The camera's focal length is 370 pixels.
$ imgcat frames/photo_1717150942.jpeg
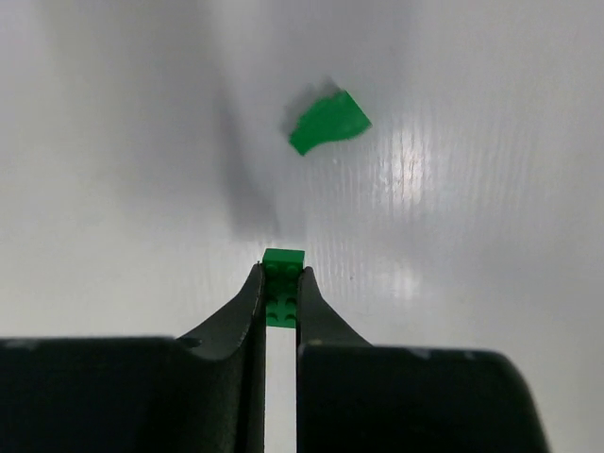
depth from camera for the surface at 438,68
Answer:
17.3cm
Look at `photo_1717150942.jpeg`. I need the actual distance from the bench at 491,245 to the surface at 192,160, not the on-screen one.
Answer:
16.8cm
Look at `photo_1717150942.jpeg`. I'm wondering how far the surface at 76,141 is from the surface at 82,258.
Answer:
6.4cm
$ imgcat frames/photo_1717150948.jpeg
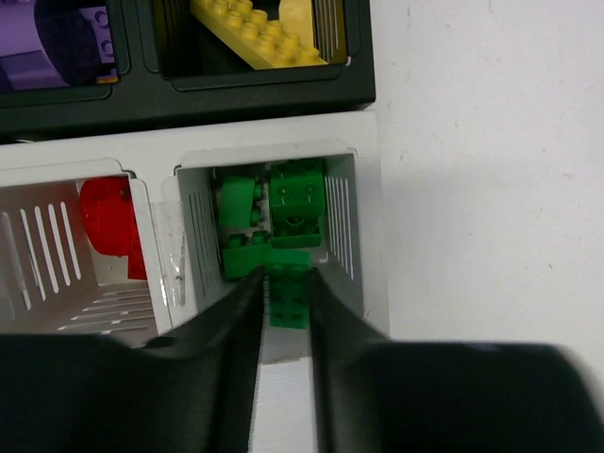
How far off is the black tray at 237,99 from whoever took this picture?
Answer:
14.8cm
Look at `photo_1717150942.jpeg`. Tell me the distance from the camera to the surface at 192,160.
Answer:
18.5cm
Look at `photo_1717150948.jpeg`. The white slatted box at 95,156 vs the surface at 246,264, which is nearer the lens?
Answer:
the white slatted box at 95,156
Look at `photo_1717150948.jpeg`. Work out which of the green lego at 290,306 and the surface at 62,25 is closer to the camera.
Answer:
the green lego at 290,306
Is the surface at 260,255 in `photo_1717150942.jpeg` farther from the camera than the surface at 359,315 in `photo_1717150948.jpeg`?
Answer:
yes
